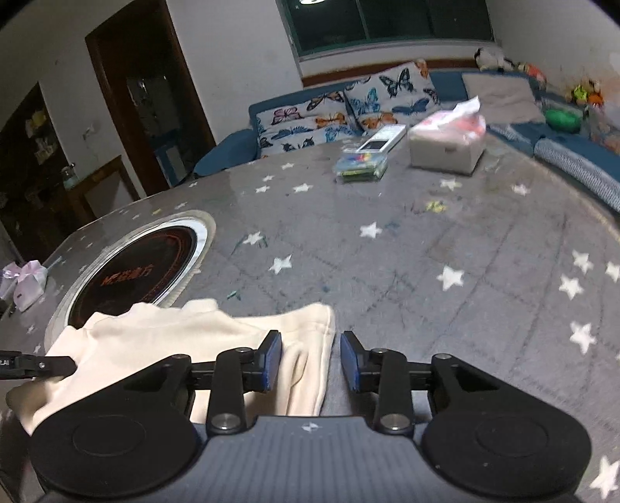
| the small plastic case @ x=362, y=165 camera depth | 13.9 inches |
| measured depth of the tissue box @ x=446, y=147 | 11.9 inches |
| more remote of the remote @ x=382, y=139 and the point at x=237, y=124 | the point at x=237, y=124 |
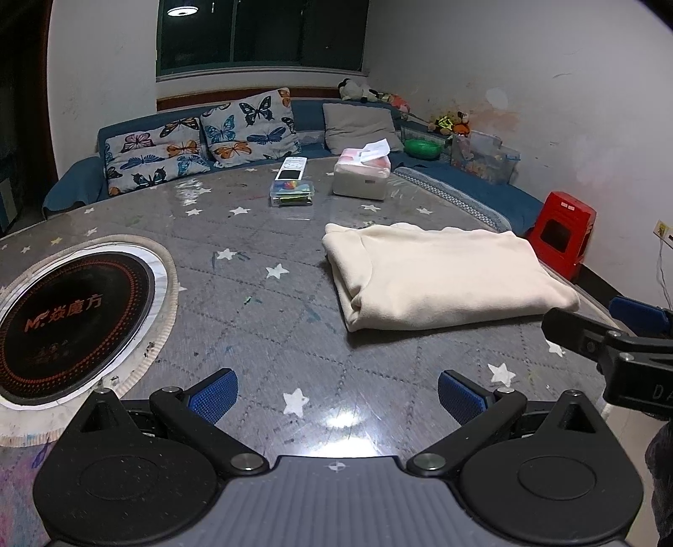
| the round black induction hob @ x=71, y=324 camera depth | 9.0 inches |
| measured depth of the tissue box @ x=362, y=174 | 18.2 inches |
| more remote of the grey star-patterned table @ x=261, y=303 and the point at x=370, y=136 | the point at x=370, y=136 |
